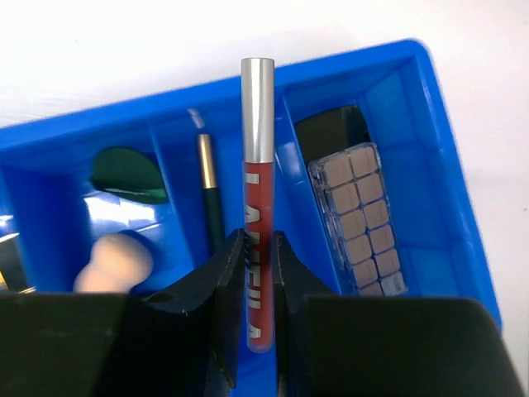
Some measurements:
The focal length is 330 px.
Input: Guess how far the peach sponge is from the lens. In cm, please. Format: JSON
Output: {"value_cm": 19.7}
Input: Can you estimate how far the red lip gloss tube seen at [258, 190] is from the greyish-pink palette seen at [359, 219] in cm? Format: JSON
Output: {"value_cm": 13.2}
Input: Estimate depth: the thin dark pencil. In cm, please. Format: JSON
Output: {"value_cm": 23.2}
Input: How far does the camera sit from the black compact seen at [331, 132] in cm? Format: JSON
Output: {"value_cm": 24.7}
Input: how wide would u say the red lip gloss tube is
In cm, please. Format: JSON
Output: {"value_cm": 1.2}
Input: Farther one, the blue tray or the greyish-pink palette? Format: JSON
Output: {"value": "greyish-pink palette"}
